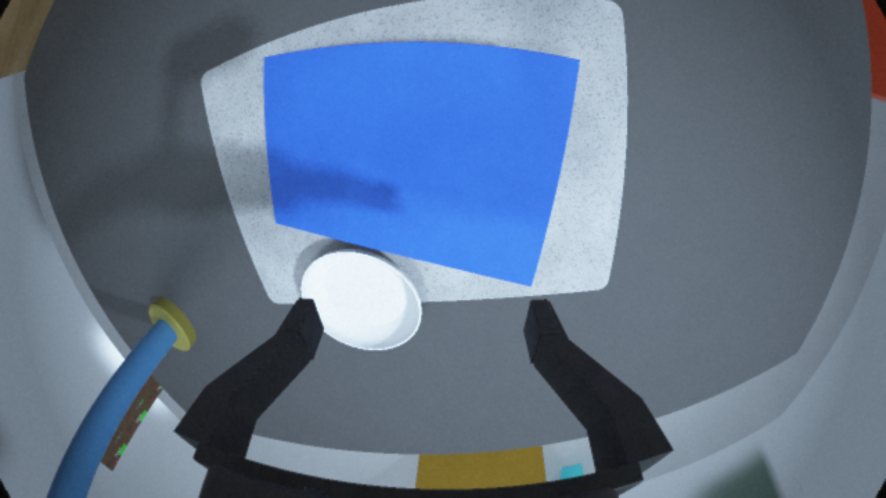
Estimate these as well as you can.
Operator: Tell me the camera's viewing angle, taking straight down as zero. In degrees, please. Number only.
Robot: 30
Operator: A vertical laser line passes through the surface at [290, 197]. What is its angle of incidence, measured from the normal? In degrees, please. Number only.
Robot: 14
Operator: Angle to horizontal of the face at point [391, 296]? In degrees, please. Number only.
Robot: 0
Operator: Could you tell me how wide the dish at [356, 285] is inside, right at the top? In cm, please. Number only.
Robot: 10.5
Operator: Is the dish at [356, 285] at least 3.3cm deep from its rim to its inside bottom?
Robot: no
